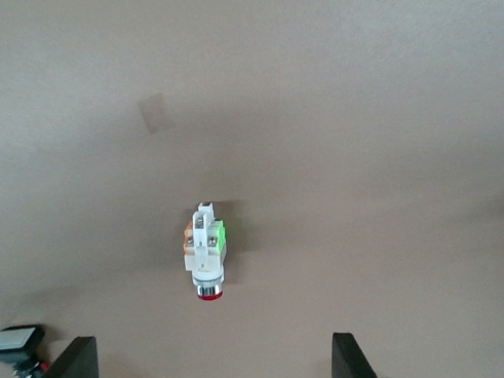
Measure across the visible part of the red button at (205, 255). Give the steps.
Real size ≈ 8.5 cm
Edge pixels: (205, 202), (205, 299)
Apparent size = 299 − 202 = 97 px
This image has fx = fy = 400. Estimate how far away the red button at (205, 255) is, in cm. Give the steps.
Depth = focal length × real size ÷ apparent size = 400 × 8.5 ÷ 97 = 35.1 cm
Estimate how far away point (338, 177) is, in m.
0.333
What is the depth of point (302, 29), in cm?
30.0
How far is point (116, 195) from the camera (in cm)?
35.8
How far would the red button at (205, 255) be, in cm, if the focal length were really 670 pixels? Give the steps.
Depth = focal length × real size ÷ apparent size = 670 × 8.5 ÷ 97 = 58.7 cm
